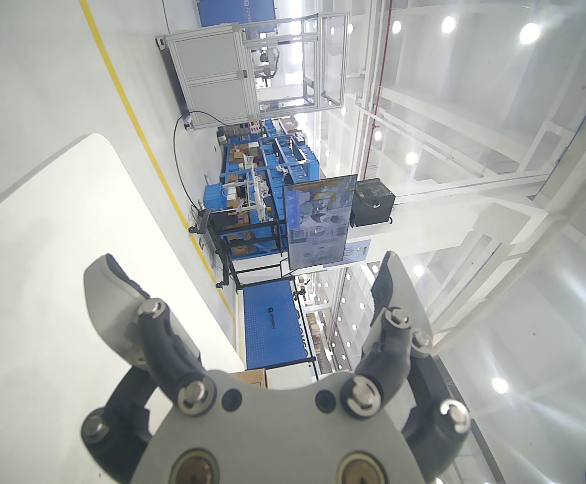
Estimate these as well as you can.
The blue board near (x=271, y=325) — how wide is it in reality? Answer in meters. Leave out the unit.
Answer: 0.909
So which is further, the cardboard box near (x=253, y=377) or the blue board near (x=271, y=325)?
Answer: blue board
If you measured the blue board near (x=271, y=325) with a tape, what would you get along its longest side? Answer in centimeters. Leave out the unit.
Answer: 145.0
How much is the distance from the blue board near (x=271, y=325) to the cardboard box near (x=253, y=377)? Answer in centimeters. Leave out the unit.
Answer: 349.8
